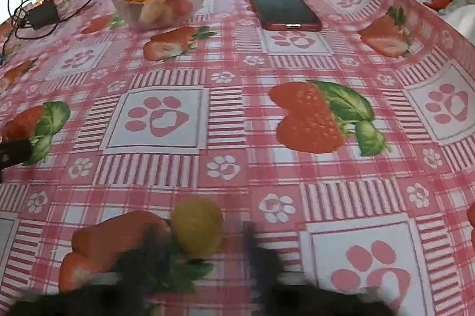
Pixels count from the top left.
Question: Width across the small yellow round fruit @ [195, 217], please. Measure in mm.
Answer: 23 millimeters

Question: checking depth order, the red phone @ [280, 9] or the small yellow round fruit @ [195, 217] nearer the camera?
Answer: The small yellow round fruit

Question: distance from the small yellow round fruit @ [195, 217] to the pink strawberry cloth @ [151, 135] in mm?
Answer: 85 millimeters

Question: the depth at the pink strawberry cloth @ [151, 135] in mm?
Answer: 180 millimeters

